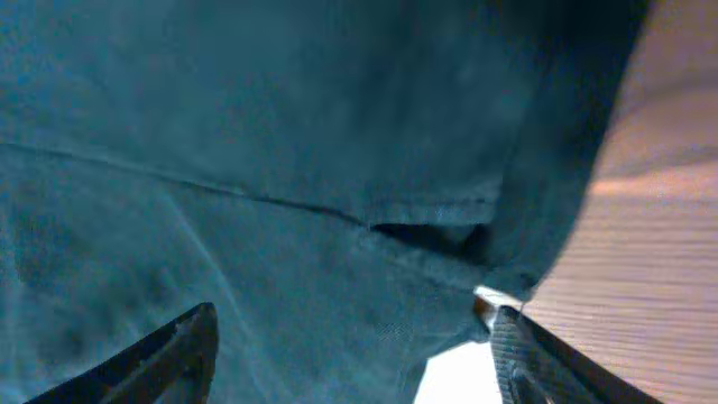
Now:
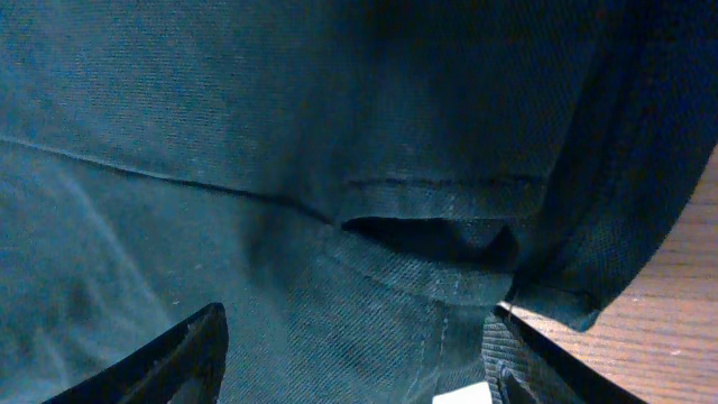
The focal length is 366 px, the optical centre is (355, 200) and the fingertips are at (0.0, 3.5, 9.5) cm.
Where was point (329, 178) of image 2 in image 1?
[363, 198]
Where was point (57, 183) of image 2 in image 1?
[152, 196]
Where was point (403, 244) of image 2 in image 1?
[409, 240]
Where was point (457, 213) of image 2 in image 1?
[442, 222]
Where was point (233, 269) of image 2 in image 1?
[290, 258]
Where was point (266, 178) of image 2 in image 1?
[319, 196]
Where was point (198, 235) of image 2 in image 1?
[264, 233]
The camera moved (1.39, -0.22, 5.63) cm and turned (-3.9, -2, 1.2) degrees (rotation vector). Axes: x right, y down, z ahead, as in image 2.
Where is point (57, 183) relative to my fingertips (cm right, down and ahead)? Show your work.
Same point in image 1: (152, 196)
Lens distortion: small
With the camera's turn undone = (152, 196) rotated by (3.9, 2, -1.2) degrees = (168, 175)
Shift in x = 168 - 57 = 111 px
Pixels from centre = 168 - 355 = -187 px
Depth = (focal length * move right - pixels from centre * move ahead) / shift = (366 * 1.39 - (-187) * 5.63) / 111 = (508.74 - (-1052.81)) / 111 = 1561.55 / 111 = 14.1 cm
Right of the camera ≈ -11.7 cm
Down from the camera ≈ -0.7 cm
Offset = (right, down, depth) - fingertips = (-11.7, -0.7, 14.1) - (0.0, 3.5, 9.5) = (-11.7, -4.2, 4.6) cm
Is that point where the fingertips would close? no
